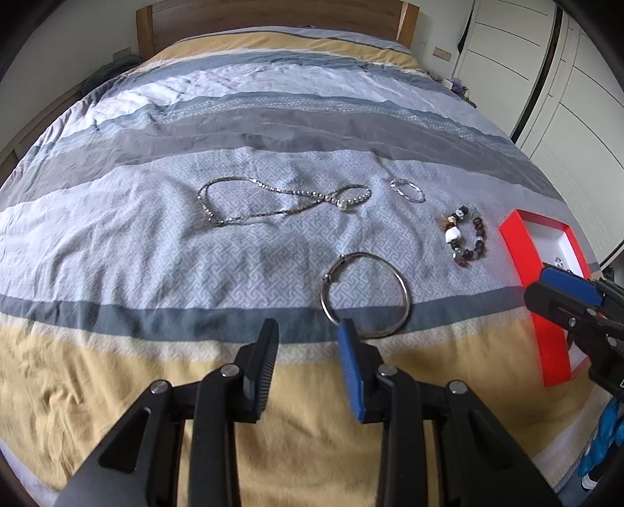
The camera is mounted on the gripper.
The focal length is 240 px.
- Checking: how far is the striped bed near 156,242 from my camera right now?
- Roughly 166 millimeters from the viewpoint.
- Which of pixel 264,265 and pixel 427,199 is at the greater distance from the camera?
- The more distant is pixel 427,199.
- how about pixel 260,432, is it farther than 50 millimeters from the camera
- Yes
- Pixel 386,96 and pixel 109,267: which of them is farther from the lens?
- Looks like pixel 386,96.
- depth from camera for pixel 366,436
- It's about 113 millimeters away.
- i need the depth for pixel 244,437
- Its depth is about 105 millimeters.
